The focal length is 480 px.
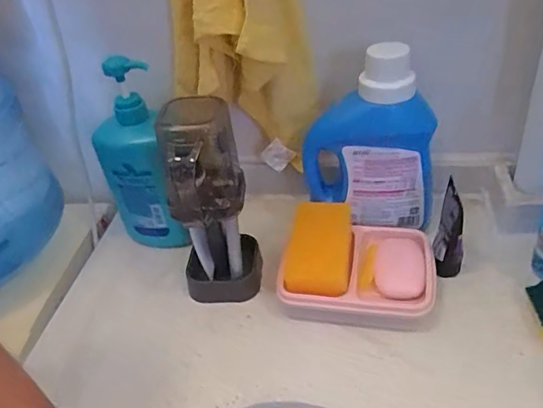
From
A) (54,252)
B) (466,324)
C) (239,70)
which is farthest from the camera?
(54,252)

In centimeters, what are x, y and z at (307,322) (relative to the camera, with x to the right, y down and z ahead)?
(3.8, 12.5, 51.1)

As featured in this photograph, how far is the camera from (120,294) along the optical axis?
544 mm

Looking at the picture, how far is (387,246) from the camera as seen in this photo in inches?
21.05

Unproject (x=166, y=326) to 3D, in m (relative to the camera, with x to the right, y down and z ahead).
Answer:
(-0.113, 0.131, 0.515)

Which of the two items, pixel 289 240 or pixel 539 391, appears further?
pixel 289 240

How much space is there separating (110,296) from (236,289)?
14.4 cm

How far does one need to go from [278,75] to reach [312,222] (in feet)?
0.56

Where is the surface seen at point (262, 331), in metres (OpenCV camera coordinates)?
(-0.010, 0.134, 0.509)

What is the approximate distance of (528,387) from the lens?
42.9 cm

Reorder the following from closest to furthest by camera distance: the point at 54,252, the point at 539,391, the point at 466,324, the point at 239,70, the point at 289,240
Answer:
the point at 539,391, the point at 466,324, the point at 239,70, the point at 289,240, the point at 54,252

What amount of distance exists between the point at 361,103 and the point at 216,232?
20.3 cm

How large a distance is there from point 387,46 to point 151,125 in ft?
0.87

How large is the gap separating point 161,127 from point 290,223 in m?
0.22

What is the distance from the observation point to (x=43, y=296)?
70.8 cm

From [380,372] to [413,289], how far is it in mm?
90

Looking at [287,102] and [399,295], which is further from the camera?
[287,102]

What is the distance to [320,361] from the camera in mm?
475

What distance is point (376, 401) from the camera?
434 millimetres

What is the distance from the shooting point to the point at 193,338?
1.660 ft

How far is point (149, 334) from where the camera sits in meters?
0.51

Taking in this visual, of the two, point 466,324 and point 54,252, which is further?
point 54,252

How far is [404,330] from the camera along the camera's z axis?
480mm
